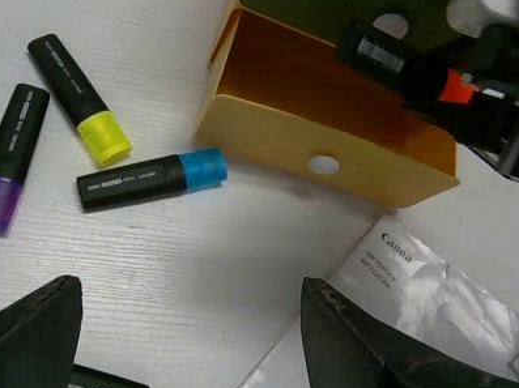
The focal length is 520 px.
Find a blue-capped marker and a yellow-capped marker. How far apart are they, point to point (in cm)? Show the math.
Blue-capped marker: pixel (174, 174), depth ≈ 35.8 cm
Yellow-capped marker: pixel (107, 144), depth ≈ 35.2 cm
Difference across the image ≈ 5.0 cm
Depth difference = 35.8 − 35.2 = 0.6 cm
Distance = √(difference across the image² + depth difference²) = √(5.0² + 0.6²) = 5.0 cm
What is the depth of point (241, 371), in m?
0.349
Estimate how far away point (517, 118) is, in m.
0.197
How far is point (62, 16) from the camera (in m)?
0.387
